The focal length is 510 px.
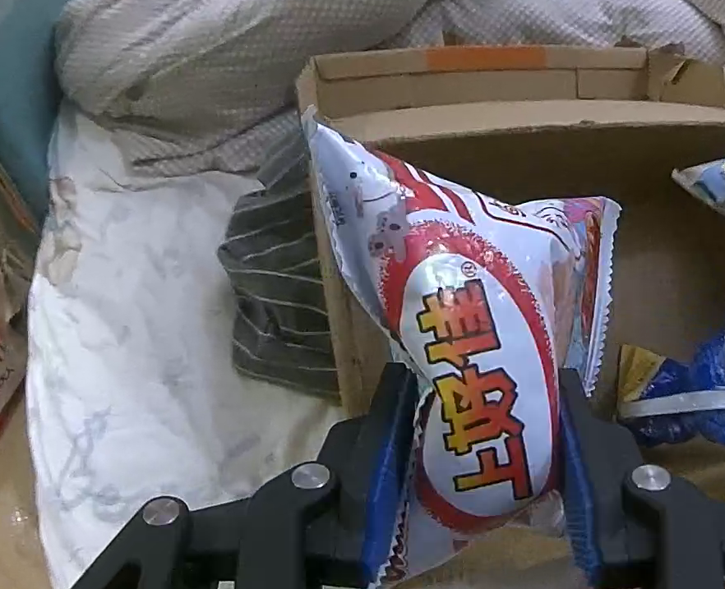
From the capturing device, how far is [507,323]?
0.092m

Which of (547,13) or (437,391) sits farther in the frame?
(547,13)

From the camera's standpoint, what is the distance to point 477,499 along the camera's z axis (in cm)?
9.4

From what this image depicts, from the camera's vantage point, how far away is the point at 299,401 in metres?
0.310

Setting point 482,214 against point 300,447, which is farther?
point 300,447

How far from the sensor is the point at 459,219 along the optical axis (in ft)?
0.320

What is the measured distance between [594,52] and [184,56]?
1.127 feet

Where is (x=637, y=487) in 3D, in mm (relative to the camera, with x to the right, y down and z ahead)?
(41, 32, 67)

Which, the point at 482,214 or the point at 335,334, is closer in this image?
the point at 482,214

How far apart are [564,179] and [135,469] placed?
1.036 feet

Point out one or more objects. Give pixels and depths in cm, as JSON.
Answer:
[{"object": "cardboard box", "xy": [475, 86], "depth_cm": 35.6}, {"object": "white bedsheet", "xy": [147, 383], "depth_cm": 32.4}, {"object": "puffy white-and-red snack bag", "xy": [475, 352], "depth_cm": 9.0}, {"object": "small blue packet", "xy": [697, 407], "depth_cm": 20.4}]

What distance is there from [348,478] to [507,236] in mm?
57

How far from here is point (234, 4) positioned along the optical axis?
36.2 centimetres

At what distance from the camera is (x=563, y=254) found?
0.110m

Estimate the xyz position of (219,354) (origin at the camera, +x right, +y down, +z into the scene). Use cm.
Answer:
(-9.8, 4.1, 33.1)

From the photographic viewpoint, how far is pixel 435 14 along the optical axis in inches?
17.01

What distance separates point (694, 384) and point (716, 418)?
0.022 m

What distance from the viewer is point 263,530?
0.070 metres
